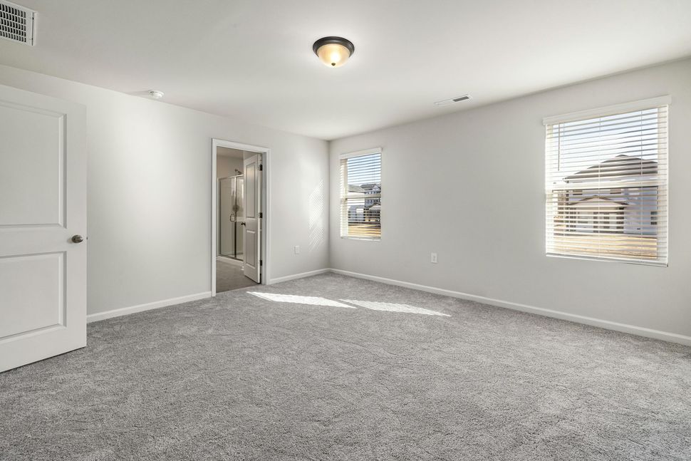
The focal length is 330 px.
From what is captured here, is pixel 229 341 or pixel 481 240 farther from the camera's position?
pixel 481 240

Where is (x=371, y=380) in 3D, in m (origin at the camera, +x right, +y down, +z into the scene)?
(0.17, 0.99, 2.17)

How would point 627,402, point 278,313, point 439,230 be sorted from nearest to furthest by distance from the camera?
point 627,402 < point 278,313 < point 439,230

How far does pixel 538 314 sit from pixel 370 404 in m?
2.57

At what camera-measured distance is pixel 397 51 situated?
2613mm

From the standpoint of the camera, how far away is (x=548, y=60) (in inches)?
109

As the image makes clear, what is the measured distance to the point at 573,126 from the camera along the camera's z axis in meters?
3.31

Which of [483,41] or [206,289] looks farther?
[206,289]

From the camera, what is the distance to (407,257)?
15.7 ft

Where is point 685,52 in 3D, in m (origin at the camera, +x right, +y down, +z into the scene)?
(2.74, -1.43, 2.63)

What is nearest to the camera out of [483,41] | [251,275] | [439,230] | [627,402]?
[627,402]

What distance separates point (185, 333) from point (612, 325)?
4006mm

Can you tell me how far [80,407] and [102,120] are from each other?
2780 mm

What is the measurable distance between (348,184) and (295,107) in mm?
1886

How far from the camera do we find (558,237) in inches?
136

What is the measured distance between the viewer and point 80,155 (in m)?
2.65

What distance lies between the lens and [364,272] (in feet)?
17.6

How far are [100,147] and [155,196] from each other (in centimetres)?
70

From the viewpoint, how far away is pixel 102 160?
3.35 m

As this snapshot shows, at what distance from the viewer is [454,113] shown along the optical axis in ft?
13.8

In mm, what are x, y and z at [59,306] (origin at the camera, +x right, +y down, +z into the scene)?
(-2222, 592, 2539)

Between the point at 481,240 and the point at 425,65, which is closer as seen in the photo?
the point at 425,65

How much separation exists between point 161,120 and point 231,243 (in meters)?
4.60
